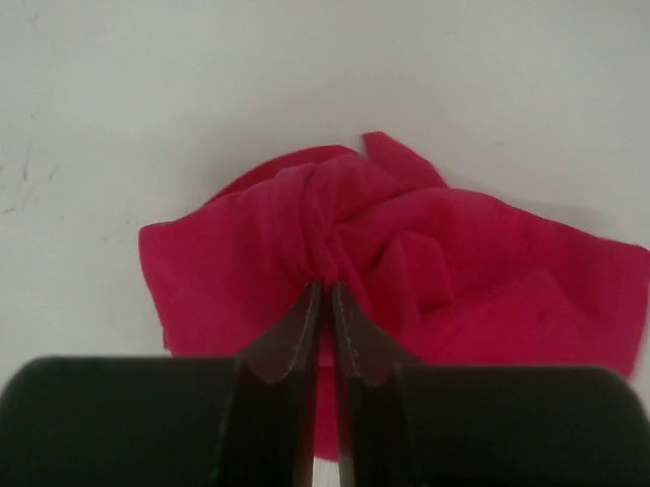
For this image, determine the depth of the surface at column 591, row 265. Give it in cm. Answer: 21.9 centimeters.
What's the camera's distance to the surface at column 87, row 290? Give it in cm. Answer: 27.7 centimeters.
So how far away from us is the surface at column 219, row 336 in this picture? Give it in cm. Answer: 17.8 centimeters.
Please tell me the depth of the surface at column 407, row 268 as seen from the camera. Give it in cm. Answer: 19.8 centimeters.
